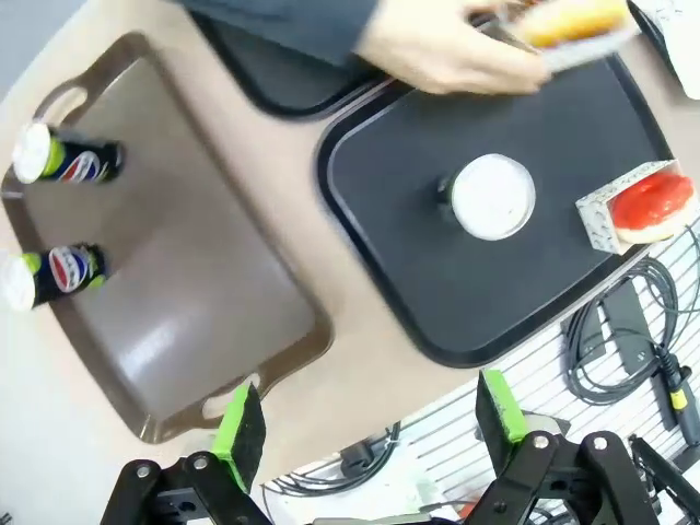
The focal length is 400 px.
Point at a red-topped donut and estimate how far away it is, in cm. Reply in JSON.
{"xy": [648, 206], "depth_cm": 26.3}
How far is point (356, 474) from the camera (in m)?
0.534
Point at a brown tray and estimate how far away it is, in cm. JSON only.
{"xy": [186, 306], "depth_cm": 38.2}
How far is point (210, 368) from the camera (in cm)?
39.2
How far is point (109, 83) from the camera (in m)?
0.347
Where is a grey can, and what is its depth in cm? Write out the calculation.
Location: (493, 197)
Endpoints: (469, 163), (510, 236)
Size in pixels = sqrt((510 - 469)**2 + (236 - 163)**2) = 84 px
True size ~ 5.2 cm
Distance = focal length * true size / size in pixels = 400 * 5.2 / 84 = 24.8 cm
